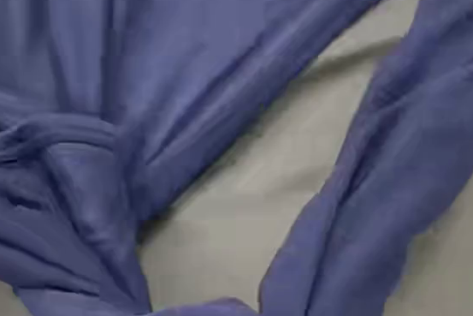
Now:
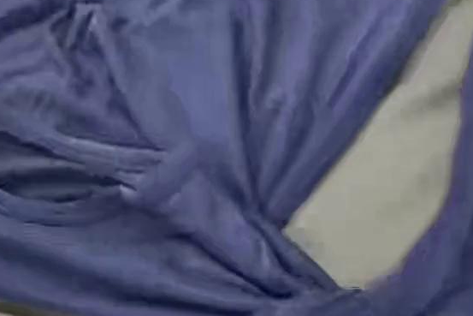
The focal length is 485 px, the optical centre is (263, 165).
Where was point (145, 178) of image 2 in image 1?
moved
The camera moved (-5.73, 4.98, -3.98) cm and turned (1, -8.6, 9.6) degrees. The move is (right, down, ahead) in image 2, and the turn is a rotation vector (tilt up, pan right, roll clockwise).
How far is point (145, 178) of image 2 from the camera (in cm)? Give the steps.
Same point in image 1: it moved, so can't triangulate
Depth by eye ~ 24.9 cm
